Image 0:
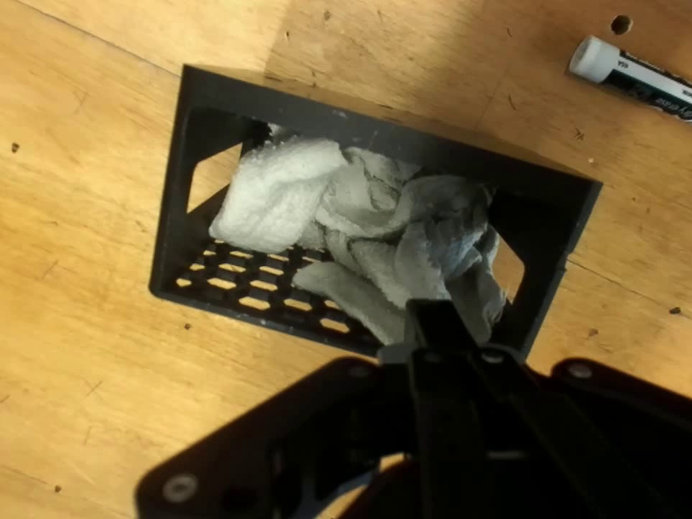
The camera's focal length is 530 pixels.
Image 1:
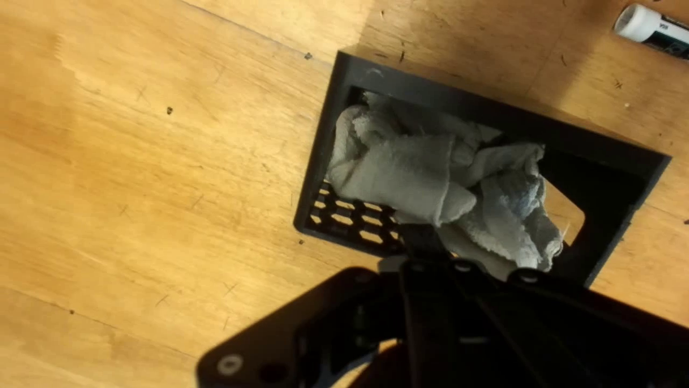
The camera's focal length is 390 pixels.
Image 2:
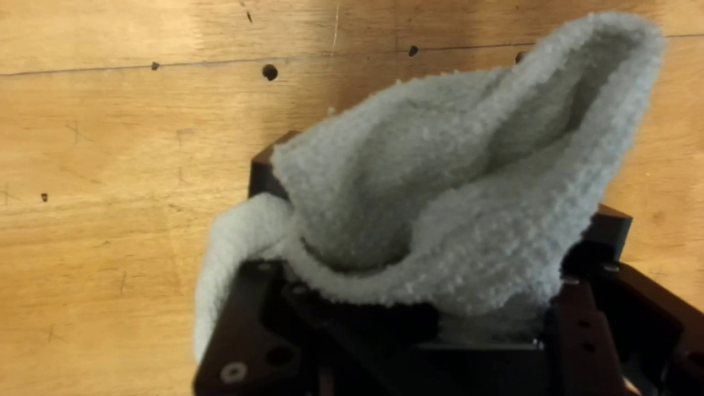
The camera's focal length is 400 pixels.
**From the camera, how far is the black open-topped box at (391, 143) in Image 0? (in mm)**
166 millimetres

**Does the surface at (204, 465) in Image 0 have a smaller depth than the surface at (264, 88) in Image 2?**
Yes

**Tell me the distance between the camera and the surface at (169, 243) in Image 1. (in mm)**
340 millimetres

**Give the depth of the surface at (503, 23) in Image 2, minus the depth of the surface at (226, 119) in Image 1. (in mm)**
-48 millimetres

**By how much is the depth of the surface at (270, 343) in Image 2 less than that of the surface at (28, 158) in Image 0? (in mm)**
216 millimetres

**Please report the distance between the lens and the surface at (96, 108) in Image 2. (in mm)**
250 millimetres

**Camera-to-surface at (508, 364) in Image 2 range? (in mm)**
86 millimetres

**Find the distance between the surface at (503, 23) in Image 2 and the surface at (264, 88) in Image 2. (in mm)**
152 millimetres

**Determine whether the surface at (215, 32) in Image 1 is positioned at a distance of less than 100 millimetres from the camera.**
No

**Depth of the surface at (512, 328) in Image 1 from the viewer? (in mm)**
85 millimetres

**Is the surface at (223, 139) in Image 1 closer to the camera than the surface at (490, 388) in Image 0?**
No

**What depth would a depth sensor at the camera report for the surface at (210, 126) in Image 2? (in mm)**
256 millimetres

